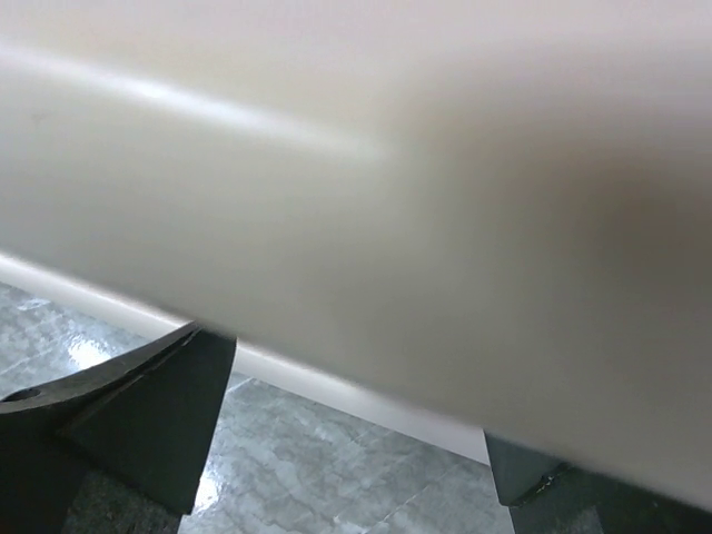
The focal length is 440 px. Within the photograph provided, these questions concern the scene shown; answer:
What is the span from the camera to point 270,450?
0.764 feet

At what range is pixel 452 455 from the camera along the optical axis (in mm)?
224

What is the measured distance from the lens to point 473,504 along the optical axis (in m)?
0.215

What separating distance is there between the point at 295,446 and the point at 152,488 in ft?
0.485

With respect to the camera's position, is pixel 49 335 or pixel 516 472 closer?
pixel 516 472

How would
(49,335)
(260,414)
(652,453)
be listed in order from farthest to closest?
(49,335) > (260,414) > (652,453)

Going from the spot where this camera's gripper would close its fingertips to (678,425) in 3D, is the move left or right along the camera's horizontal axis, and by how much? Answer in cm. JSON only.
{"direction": "right", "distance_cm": 3.9}

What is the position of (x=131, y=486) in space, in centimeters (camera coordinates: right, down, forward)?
(-4.6, 4.4, 8.5)

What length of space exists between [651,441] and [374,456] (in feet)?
0.641

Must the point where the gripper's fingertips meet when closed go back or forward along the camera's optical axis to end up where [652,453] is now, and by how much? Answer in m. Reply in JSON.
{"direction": "back", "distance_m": 0.098}

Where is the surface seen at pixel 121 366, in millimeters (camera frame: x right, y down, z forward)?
(-52, 22, 93)

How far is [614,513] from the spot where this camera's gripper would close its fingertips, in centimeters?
9.7

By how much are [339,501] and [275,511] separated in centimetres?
3.4

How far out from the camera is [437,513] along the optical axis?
21.5 cm

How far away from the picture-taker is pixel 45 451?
0.063m

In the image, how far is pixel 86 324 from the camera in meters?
0.270

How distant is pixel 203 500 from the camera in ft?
0.742

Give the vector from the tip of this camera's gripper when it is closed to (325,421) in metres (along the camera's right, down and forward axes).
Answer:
(-0.016, 0.066, 0.087)

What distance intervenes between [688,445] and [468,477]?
0.195 meters

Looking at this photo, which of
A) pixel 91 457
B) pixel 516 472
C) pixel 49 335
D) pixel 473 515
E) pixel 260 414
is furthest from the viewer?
pixel 49 335

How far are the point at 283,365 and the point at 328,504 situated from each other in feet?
0.243

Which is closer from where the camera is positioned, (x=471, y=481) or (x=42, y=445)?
(x=42, y=445)

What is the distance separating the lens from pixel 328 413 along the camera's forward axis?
23.8 cm

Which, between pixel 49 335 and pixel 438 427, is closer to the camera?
pixel 438 427

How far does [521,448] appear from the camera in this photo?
9.6cm

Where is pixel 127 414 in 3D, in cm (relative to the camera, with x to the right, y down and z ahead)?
(-4.6, 2.9, 8.4)

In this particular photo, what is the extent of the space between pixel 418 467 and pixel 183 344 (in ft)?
0.527
